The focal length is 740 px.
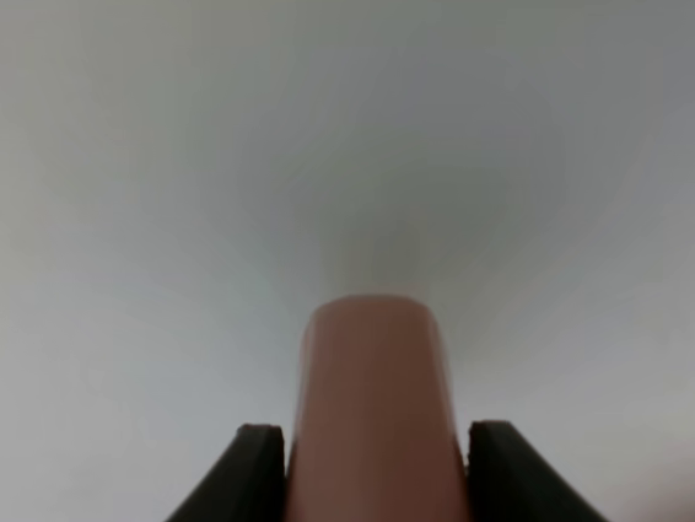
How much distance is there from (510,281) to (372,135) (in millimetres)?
49

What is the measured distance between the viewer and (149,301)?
7.55 inches

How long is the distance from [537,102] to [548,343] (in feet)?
0.20

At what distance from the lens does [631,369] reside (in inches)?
7.45

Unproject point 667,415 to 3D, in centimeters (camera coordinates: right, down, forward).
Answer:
(8.3, 4.0, 19.3)

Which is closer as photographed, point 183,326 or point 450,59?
point 450,59

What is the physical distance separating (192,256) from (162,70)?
0.04 meters

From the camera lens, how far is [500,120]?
169 mm

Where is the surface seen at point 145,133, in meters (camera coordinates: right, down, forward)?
(-0.047, -0.030, 0.176)

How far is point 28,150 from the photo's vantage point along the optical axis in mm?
180

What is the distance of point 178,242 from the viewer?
7.30 inches

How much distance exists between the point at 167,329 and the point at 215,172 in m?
0.04

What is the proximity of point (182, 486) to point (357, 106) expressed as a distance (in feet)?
0.39

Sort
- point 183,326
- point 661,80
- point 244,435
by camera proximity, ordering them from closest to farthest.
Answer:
point 244,435
point 661,80
point 183,326

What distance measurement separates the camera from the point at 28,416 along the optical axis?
206mm

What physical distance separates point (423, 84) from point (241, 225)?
55mm

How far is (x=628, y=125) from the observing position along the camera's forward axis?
168 millimetres

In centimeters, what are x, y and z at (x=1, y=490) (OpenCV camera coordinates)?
(-9.9, 6.6, 21.5)

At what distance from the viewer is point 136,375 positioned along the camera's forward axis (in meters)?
0.20

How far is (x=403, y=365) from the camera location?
5.64 inches

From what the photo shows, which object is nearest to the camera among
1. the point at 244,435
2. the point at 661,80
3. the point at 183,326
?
the point at 244,435

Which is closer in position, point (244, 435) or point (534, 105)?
point (244, 435)

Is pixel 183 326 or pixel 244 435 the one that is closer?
pixel 244 435
